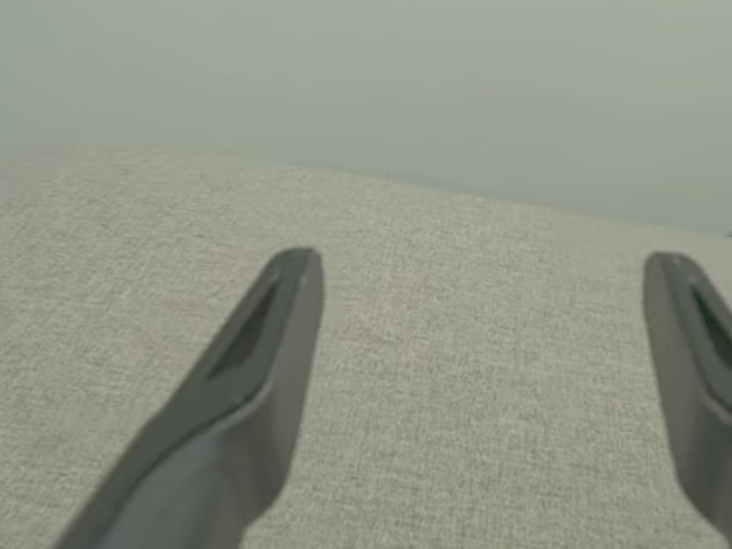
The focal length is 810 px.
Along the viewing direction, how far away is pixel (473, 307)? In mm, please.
331 mm

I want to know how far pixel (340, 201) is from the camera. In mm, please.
410 mm

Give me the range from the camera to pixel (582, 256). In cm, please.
38.0 cm

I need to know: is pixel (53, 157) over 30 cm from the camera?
yes

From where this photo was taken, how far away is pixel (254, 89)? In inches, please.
28.9 in

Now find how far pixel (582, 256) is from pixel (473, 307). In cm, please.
8.0 cm

